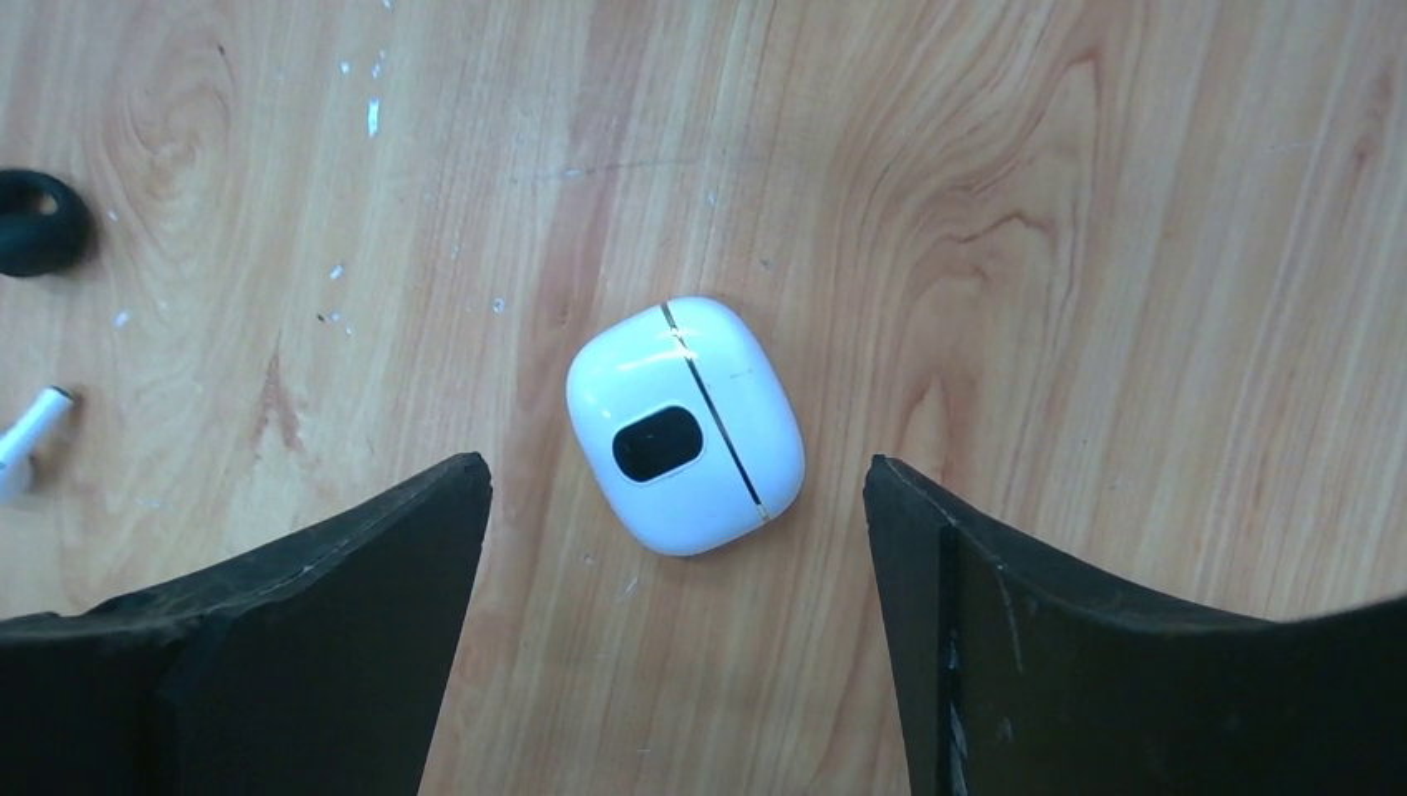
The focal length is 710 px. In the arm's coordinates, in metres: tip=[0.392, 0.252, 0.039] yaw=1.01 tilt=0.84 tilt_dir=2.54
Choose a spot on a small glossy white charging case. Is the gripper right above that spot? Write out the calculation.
Small glossy white charging case: pixel (676, 398)
Where the gripper would land: (668, 479)
Gap right in the picture ≈ 0.002 m
Gap up in the picture ≈ 0.017 m
Picture right, in the arm's axes = (cos(yaw), sin(yaw)) = (cos(1.01), sin(1.01)) = (0.532, 0.847)
Picture up, in the arm's axes = (-sin(yaw), cos(yaw)) = (-0.847, 0.532)
Move = gap right × picture right + gap up × picture up = 0.002 × (0.532, 0.847) + 0.017 × (-0.847, 0.532) = (-0.013, 0.011) m
Target = tip + move = (0.392, 0.252) + (-0.013, 0.011) = (0.379, 0.263) m
Distance to move = √((-0.013)² + 0.011²) = 0.017 m
Lined up (within 0.02 m)? 0.017 < 0.02, so yes
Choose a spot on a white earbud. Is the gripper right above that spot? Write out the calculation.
White earbud: pixel (50, 405)
Where the gripper would land: (668, 479)
Gap right in the picture ≈ -0.148 m
Gap up in the picture ≈ 0.016 m
Picture right, in the arm's axes = (cos(yaw), sin(yaw)) = (cos(1.01), sin(1.01)) = (0.532, 0.847)
Picture up, in the arm's axes = (-sin(yaw), cos(yaw)) = (-0.847, 0.532)
Move = gap right × picture right + gap up × picture up = -0.148 × (0.532, 0.847) + 0.016 × (-0.847, 0.532) = (-0.092, -0.117) m
Target = tip + move = (0.392, 0.252) + (-0.092, -0.117) = (0.300, 0.135) m
Distance to move = √((-0.092)² + (-0.117)²) = 0.149 m
Lined up (within 0.02 m)? 0.149 ≥ 0.02, so no
